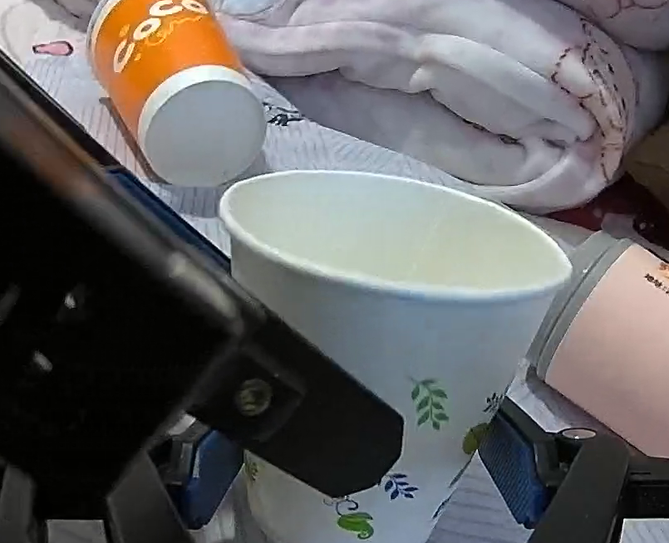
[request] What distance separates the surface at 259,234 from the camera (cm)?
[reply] About 12.0 cm.
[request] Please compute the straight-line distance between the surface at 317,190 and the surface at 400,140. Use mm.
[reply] Around 283 mm.
